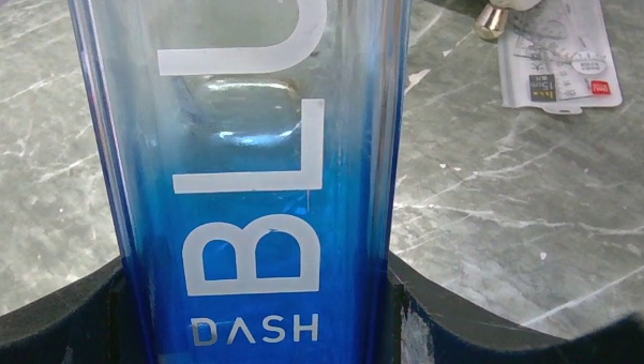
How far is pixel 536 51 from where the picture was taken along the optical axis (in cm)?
39.8

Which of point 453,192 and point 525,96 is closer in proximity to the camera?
point 453,192

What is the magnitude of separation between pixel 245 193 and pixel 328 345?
0.042 metres

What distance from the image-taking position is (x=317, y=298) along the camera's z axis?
10.0 centimetres

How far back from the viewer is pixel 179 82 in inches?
3.16

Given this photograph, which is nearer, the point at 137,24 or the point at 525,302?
the point at 137,24

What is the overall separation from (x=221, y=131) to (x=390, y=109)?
3.2 cm

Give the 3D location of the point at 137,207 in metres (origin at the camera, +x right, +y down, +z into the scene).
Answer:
(-0.036, 0.005, 0.089)

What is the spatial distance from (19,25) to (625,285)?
2.179 feet

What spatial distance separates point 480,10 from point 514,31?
0.043m

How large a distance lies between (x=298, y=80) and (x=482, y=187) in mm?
294

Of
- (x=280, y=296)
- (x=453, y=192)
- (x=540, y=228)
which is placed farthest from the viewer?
(x=453, y=192)

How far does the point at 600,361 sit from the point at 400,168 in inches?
12.86

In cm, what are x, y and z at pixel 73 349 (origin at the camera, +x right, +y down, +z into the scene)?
(-4.4, 3.0, 7.8)

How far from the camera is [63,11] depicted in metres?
0.547

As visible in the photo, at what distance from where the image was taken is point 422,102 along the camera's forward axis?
1.299ft

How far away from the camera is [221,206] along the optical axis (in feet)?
0.293

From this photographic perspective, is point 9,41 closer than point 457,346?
No

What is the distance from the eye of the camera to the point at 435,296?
97 millimetres

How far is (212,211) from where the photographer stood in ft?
0.294

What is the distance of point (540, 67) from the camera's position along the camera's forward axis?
1.273ft

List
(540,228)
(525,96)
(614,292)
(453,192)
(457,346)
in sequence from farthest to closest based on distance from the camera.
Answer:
1. (525,96)
2. (453,192)
3. (540,228)
4. (614,292)
5. (457,346)

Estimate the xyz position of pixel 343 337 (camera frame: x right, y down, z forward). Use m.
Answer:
(0.005, 0.035, 0.105)
